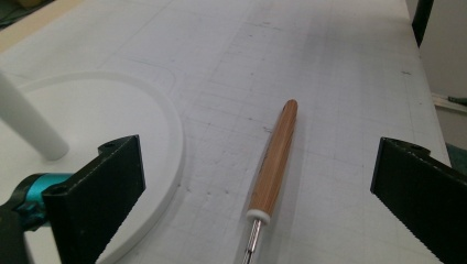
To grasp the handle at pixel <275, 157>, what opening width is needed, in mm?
16 millimetres
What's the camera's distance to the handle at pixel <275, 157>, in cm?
18.4 centimetres
